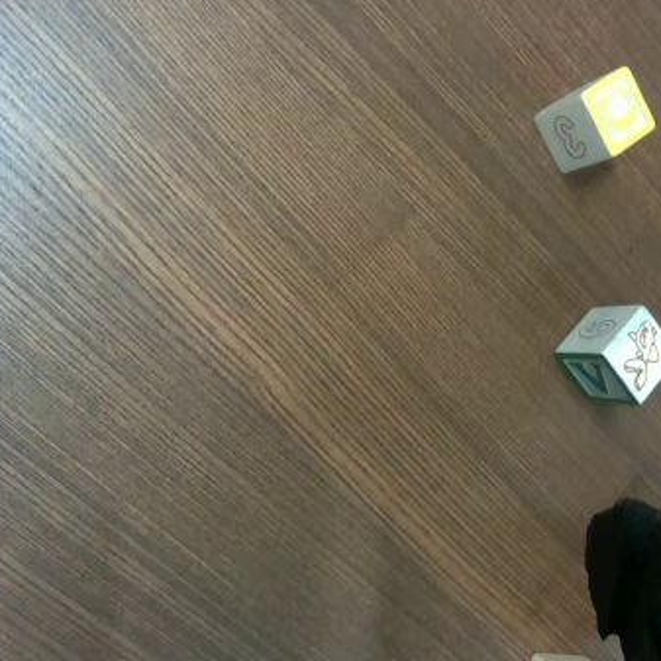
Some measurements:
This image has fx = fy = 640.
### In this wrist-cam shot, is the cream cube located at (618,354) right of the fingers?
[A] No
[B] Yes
[B]

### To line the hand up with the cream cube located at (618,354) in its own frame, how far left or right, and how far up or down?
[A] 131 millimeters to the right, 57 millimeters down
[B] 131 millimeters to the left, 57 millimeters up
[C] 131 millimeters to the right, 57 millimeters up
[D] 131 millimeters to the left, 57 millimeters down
[A]

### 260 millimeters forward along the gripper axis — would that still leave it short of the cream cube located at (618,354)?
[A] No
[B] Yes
[A]

